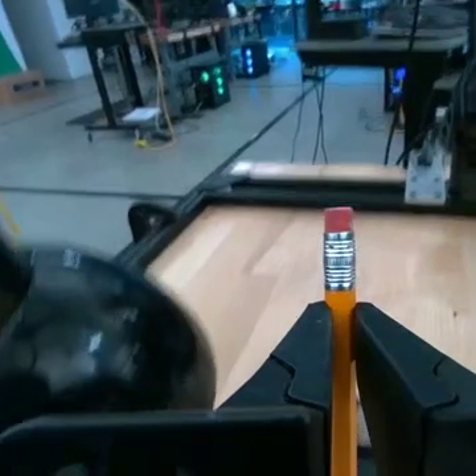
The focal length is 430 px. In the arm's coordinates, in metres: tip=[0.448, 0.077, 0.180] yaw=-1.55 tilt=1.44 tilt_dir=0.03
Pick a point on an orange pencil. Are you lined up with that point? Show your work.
Orange pencil: pixel (339, 286)
Going straight down, the gripper lands at: (340, 317)
Gap right in the picture ≈ 0.000 m
Gap up in the picture ≈ -0.001 m
Picture right, in the arm's axes = (cos(yaw), sin(yaw)) = (cos(-1.55), sin(-1.55)) = (0.021, -1.000)
Picture up, in the arm's axes = (-sin(yaw), cos(yaw)) = (1.000, 0.021)
Move = gap right · picture right + gap up · picture up = 0.000 · (0.021, -1.000) + (-0.001) · (1.000, 0.021) = (-0.001, 0.000) m
Goal = tip + move = (0.448, 0.077) + (-0.001, 0.000) = (0.447, 0.077) m
Length of the move = √((-0.001)² + 0.000²) = 0.001 m
Lined up (within 0.02 m)? 0.001 < 0.02, so yes
